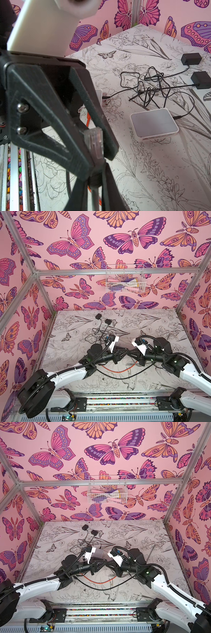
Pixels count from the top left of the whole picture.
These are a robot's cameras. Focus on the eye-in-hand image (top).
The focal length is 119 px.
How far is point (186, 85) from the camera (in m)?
0.37
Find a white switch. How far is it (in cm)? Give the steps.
Pixel: (154, 124)
Edges: (132, 128), (174, 120)
Apparent span = √((174 − 132)² + (128 − 120)²) = 43 px
Real span ≈ 10.8 cm
Distance from the camera = focal length × real span / apparent span = 119 × 10.8 / 43 = 29.9 cm
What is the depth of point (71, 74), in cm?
11.1
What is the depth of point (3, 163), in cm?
32.9
